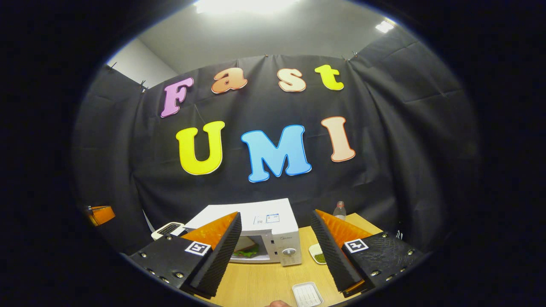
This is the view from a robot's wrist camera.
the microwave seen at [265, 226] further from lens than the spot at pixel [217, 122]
No

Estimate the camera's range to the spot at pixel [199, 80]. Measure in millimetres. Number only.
672

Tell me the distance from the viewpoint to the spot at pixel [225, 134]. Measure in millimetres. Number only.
687

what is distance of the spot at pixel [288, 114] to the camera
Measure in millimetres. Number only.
730

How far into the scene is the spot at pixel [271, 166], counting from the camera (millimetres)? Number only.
715

